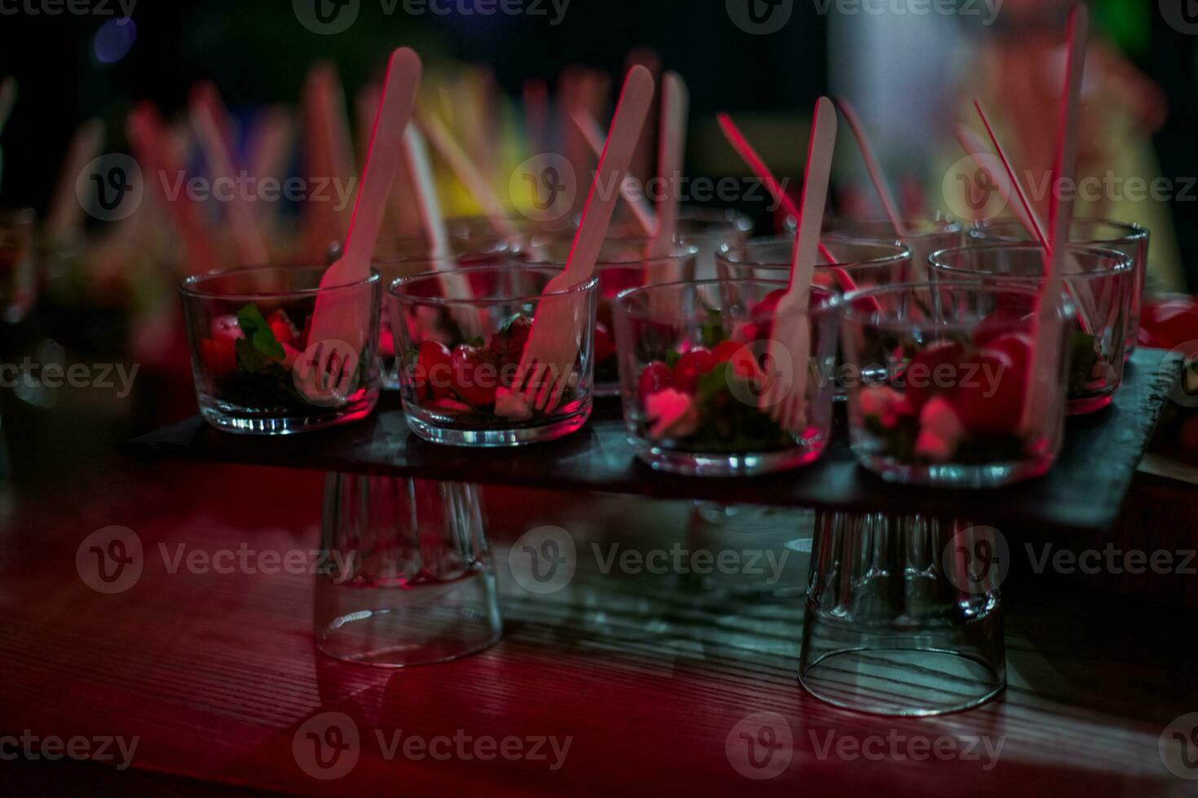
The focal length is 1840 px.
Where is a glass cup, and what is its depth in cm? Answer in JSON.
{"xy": [949, 384], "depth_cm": 56.7}
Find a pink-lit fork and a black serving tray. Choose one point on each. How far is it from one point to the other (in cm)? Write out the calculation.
Pink-lit fork: pixel (581, 262), depth ≈ 65.4 cm
Black serving tray: pixel (808, 486), depth ≈ 58.9 cm
Offset in the image plane ≈ 10.6 cm
Depth offset = 65.4 − 58.9 = 6.5 cm
Distance = √(offset in the image plane² + depth offset²) = √(10.6² + 6.5²) = 12.4 cm
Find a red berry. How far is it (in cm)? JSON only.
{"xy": [989, 392], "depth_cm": 56.6}
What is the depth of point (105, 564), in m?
0.793
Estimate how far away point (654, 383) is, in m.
0.607
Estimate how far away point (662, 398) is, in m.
0.602
